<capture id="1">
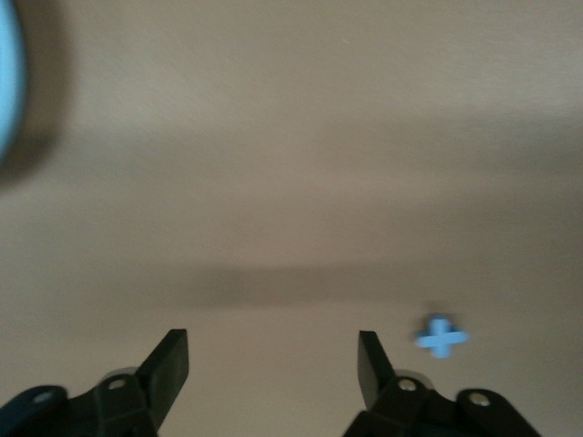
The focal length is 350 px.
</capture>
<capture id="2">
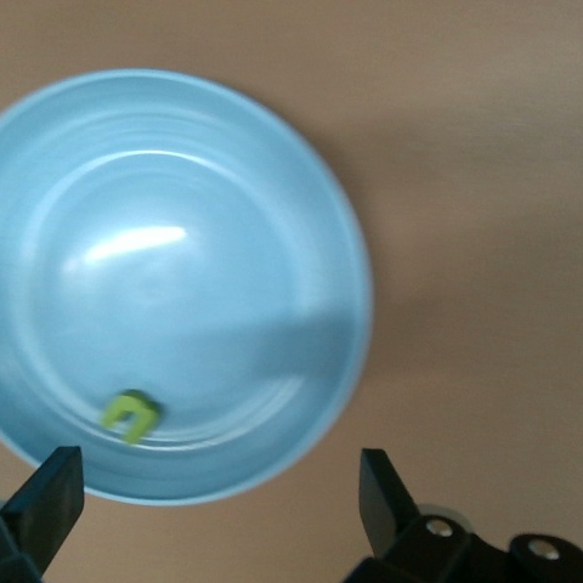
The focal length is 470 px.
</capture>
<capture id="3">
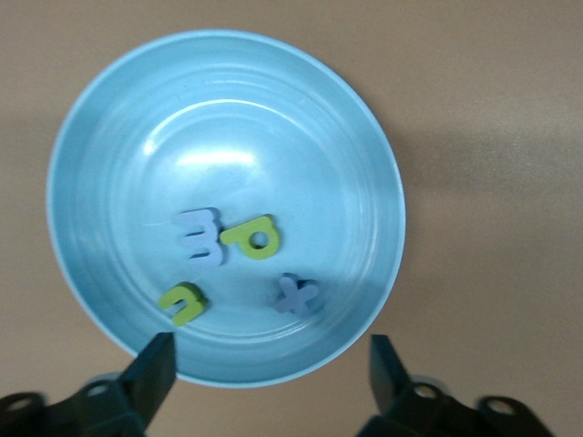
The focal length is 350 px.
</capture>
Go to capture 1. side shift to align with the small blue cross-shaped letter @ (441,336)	right: 107 millimetres
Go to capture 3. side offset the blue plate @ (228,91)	left: 26 millimetres
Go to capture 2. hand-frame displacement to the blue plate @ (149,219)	left: 37 millimetres, up: 93 millimetres and forward: 67 millimetres
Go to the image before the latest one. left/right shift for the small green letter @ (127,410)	left: 52 millimetres
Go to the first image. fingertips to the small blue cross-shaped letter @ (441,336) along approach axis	65 millimetres
